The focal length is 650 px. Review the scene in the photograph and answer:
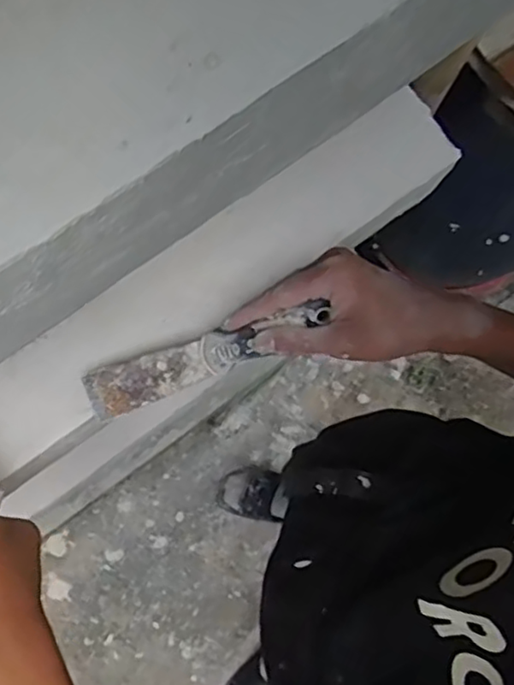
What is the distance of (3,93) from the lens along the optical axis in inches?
8.45

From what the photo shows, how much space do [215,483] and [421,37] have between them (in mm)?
1308

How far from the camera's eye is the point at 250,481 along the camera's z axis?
1.461 m

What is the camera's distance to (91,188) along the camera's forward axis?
8.21 inches

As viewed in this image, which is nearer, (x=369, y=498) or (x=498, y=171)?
(x=369, y=498)

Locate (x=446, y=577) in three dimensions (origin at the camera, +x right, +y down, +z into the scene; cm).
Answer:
(10.7, 13.4, 37.5)

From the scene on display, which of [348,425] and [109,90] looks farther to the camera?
[348,425]

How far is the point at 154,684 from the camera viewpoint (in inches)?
54.15

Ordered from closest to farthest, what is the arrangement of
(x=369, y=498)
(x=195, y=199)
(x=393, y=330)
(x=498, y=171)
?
(x=195, y=199) < (x=393, y=330) < (x=369, y=498) < (x=498, y=171)

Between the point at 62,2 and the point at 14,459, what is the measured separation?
1.073ft

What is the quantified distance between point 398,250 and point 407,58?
1.124m

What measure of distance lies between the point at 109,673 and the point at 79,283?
4.480 feet

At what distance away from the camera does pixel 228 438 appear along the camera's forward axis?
4.968 feet

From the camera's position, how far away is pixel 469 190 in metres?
1.114

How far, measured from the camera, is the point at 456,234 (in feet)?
4.104

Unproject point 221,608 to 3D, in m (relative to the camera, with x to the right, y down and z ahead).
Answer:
(-0.079, 0.593, 1.430)

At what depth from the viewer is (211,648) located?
4.592 feet

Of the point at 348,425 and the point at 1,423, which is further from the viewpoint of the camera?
the point at 348,425

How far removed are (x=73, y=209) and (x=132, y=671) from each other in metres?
1.409

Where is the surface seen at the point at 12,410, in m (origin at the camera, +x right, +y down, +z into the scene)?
(-0.178, 0.049, 0.459)

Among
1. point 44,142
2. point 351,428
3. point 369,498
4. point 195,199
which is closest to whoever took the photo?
point 44,142

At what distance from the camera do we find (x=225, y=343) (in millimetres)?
459
